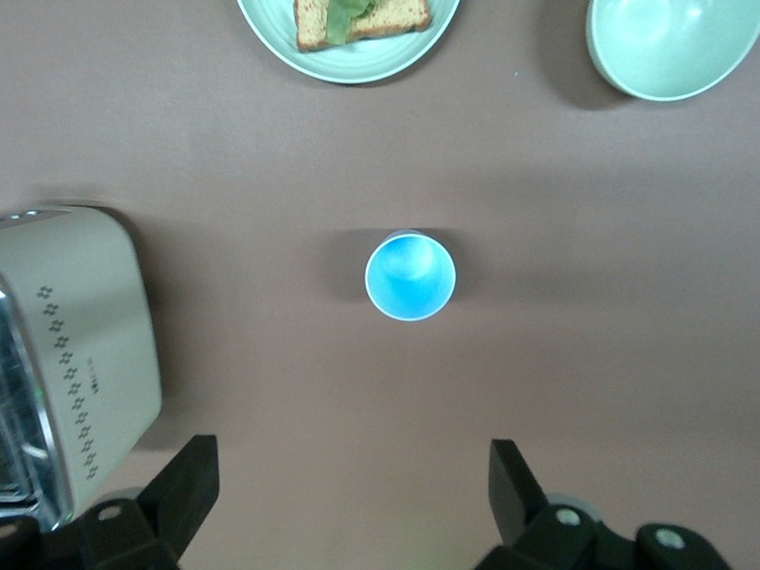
Suppose the picture is shown in a mirror. Does the toaster then appear on the right?
=> yes
If something struck the toaster on its left as seen in the photo, would the toaster move toward the edge or the middle of the frame?
=> the middle
If you swept your gaze across the photo from one side edge to the other, which edge, left or right, should you start from to reach the pale green bowl near (663, 50) as early as possible?
=> right
